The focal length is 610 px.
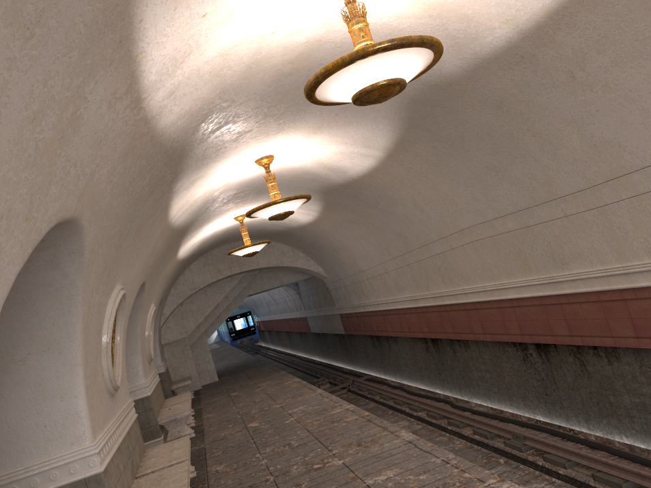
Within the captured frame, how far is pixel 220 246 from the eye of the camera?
18076mm

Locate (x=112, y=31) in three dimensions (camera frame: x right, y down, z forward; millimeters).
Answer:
(-1039, -1039, 2940)

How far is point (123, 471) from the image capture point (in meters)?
6.25

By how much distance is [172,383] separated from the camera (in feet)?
59.2

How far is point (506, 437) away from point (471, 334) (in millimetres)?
2001

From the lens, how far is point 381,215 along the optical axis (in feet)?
37.9

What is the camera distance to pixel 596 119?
18.8 ft

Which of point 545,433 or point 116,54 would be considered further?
point 545,433

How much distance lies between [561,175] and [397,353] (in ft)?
30.3

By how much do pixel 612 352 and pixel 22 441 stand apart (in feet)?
21.0

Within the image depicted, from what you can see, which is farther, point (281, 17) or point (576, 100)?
point (576, 100)

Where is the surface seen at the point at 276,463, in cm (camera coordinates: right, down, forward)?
(-61, 274, 757)

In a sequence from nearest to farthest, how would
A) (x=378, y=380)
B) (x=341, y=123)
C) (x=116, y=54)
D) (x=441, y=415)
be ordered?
1. (x=116, y=54)
2. (x=341, y=123)
3. (x=441, y=415)
4. (x=378, y=380)

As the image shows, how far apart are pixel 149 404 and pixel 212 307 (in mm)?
7824

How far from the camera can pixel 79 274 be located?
15.8 feet

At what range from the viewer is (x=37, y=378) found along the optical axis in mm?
5132

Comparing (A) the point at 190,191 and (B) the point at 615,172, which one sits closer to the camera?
(B) the point at 615,172

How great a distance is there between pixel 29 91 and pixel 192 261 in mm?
14921

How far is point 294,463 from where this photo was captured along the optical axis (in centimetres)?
733

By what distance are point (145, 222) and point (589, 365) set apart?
5.81 meters

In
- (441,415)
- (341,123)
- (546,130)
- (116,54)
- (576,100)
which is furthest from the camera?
(441,415)

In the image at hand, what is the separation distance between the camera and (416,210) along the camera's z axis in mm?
10292

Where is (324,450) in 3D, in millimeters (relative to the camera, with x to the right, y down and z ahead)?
(-9, 2560, 7530)
